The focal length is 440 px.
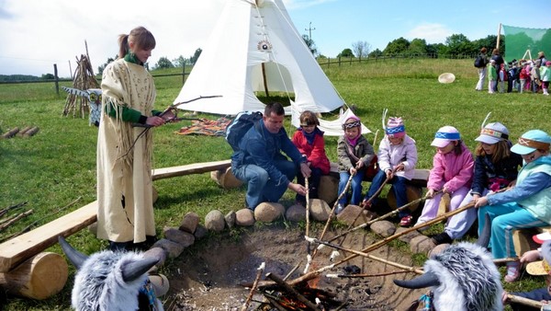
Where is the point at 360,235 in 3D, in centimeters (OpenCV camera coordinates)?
(78, 73, 404)

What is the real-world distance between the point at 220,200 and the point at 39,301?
6.95ft

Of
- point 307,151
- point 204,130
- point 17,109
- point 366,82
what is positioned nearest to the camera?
point 307,151

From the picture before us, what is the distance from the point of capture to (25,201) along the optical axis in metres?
4.80

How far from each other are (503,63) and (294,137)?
12.2 m

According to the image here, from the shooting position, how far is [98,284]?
1854mm

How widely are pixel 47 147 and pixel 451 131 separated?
629cm

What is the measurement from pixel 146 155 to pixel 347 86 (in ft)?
47.1

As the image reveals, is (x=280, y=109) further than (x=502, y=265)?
Yes

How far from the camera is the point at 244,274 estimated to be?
368 centimetres

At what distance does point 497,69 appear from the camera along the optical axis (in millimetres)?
13922

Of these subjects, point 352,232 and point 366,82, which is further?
point 366,82

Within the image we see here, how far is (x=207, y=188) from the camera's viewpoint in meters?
5.22

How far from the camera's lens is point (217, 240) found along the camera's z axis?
389 centimetres

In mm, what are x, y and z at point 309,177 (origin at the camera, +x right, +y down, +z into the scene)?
(359, 225, 4598)

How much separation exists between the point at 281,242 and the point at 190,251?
82cm

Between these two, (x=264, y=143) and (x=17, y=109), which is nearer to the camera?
(x=264, y=143)

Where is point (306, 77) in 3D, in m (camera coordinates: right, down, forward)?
(0.64, -1.61, 9.12)

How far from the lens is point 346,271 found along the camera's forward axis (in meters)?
3.58

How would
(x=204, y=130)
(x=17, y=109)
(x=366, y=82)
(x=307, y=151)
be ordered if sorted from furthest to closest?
(x=366, y=82) → (x=17, y=109) → (x=204, y=130) → (x=307, y=151)

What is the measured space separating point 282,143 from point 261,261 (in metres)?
1.26

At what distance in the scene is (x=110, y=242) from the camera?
3.71m

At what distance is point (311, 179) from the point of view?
468cm
